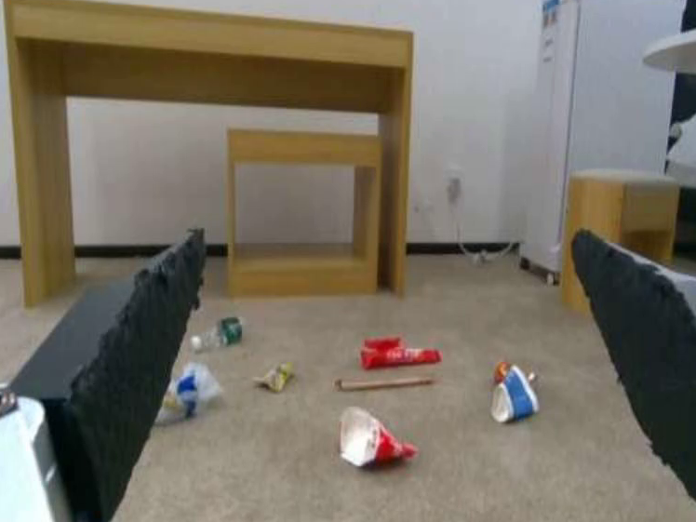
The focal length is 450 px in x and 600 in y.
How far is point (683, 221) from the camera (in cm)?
271.2
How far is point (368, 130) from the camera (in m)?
2.419
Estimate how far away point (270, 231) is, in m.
2.310
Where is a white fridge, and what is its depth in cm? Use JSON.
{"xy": [603, 102], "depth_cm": 198.9}
